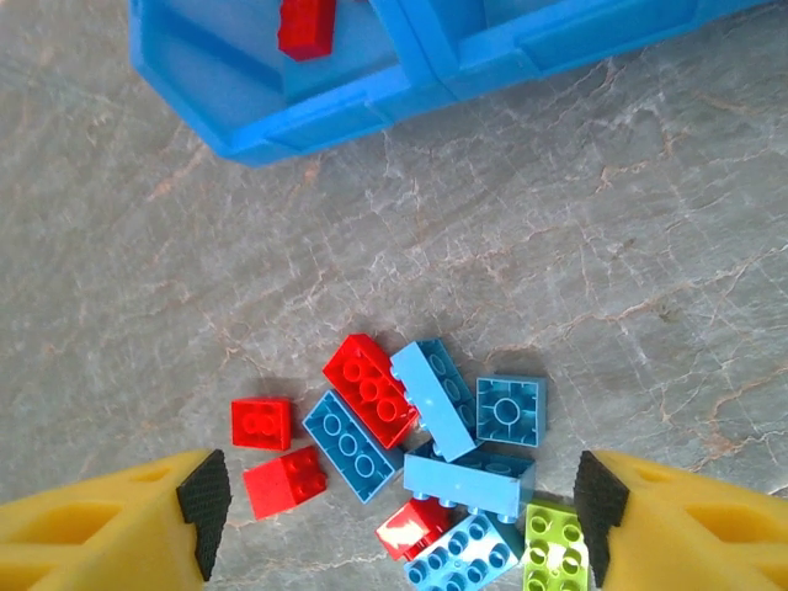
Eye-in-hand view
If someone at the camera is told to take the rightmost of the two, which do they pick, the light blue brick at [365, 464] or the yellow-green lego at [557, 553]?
the yellow-green lego

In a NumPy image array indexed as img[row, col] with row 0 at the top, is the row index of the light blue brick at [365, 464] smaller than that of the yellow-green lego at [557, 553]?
yes

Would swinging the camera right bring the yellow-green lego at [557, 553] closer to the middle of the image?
yes

